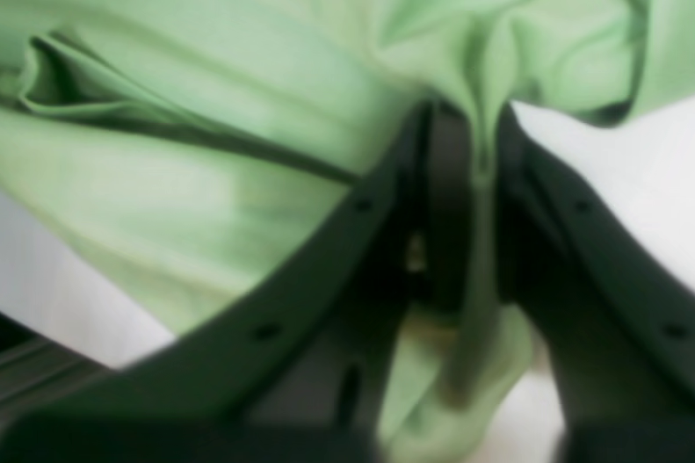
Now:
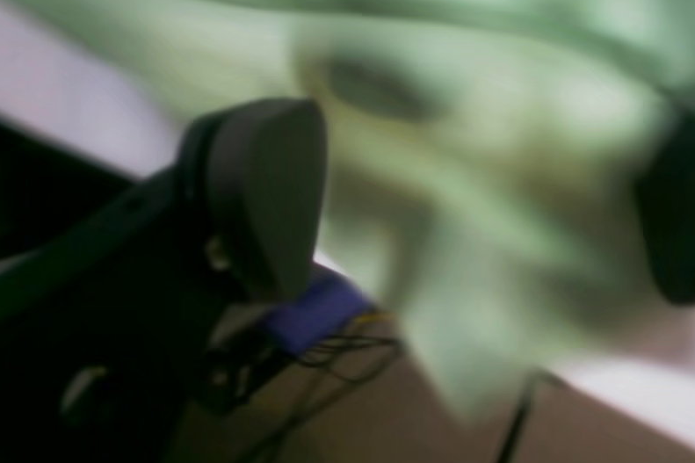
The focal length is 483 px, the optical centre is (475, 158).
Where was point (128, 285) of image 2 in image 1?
on the gripper
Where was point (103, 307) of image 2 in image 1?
on the gripper
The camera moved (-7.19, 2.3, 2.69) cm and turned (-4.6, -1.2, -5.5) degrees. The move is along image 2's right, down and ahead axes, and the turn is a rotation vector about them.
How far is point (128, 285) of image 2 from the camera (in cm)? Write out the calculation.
Match in image 1: it moves with the camera, so can't triangulate
Depth by eye ≈ 6.2 cm
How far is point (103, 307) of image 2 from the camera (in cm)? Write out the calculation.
Match in image 1: it moves with the camera, so can't triangulate
Depth by eye ≈ 5.8 cm
